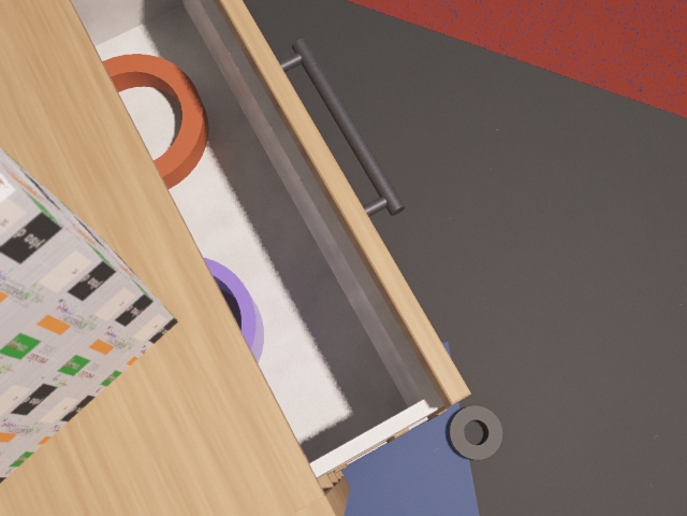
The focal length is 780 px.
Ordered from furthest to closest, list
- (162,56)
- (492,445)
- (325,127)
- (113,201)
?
(325,127)
(492,445)
(162,56)
(113,201)

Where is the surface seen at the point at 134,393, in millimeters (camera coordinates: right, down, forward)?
(-105, 68, 389)

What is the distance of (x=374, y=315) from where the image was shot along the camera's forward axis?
0.456 meters

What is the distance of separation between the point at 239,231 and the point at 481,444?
54.7cm

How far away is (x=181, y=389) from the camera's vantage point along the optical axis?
1.278 ft

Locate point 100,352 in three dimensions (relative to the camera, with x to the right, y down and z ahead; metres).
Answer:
(-0.108, 0.042, 0.346)

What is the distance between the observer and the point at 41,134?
42.6 cm

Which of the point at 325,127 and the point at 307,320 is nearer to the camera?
the point at 307,320

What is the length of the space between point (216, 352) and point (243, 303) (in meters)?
0.115

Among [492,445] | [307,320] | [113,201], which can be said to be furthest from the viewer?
[492,445]

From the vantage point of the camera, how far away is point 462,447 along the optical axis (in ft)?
3.228

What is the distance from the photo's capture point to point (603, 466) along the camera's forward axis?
996 millimetres

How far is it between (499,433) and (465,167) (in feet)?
1.221

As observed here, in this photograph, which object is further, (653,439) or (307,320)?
(653,439)

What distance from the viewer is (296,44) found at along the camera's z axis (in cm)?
52.9

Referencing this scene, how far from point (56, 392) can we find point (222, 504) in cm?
9.6

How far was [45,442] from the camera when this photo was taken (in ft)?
1.256

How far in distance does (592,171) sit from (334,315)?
67.3cm

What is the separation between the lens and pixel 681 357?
1.030 metres

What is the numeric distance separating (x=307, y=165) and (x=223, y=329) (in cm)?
12.1

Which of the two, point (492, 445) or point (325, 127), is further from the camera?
point (325, 127)

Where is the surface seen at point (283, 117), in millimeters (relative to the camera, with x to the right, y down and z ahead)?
(-35, -83, 459)

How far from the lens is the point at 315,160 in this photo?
43.9cm
